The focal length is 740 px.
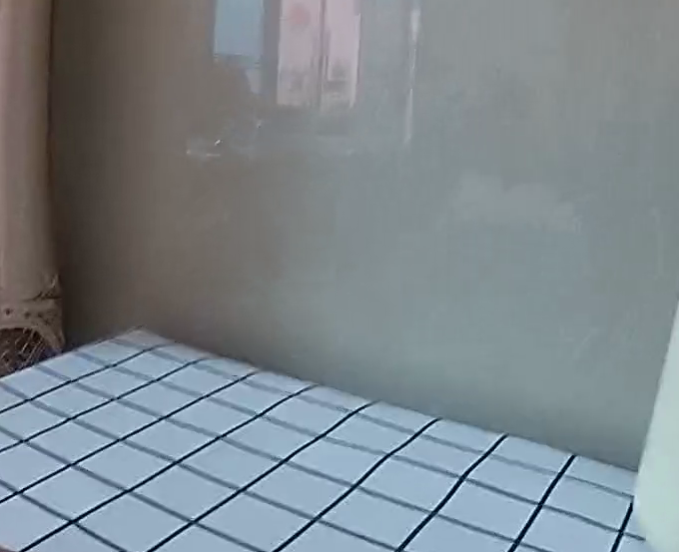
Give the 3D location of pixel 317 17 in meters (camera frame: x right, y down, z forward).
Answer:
(-0.017, -0.191, 0.525)

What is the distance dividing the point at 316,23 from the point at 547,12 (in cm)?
16.9

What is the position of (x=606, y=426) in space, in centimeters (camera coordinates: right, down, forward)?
(17.5, 9.4, 45.8)

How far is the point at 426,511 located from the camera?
37.8cm

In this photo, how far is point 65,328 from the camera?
715mm

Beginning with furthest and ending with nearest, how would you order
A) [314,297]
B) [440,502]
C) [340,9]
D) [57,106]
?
[57,106], [314,297], [340,9], [440,502]

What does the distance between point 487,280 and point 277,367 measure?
0.191 meters

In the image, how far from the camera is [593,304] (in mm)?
454

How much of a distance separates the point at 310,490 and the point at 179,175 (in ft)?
1.054

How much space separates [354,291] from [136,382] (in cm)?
17.2

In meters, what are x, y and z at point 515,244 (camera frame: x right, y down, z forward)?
(0.113, -0.023, 0.476)

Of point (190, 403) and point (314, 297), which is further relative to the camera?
point (314, 297)

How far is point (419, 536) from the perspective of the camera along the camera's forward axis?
35.5 cm

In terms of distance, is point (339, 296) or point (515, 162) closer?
point (515, 162)

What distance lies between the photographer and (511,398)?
49.1 cm

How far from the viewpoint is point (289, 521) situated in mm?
363

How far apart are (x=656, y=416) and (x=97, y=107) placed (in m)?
0.534

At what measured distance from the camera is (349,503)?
38.1 centimetres

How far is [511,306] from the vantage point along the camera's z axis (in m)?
0.484

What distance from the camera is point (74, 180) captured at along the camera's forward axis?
2.226 feet

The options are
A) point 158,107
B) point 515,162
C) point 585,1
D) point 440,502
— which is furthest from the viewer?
point 158,107

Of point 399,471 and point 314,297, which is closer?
point 399,471

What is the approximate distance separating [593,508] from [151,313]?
41.9 centimetres
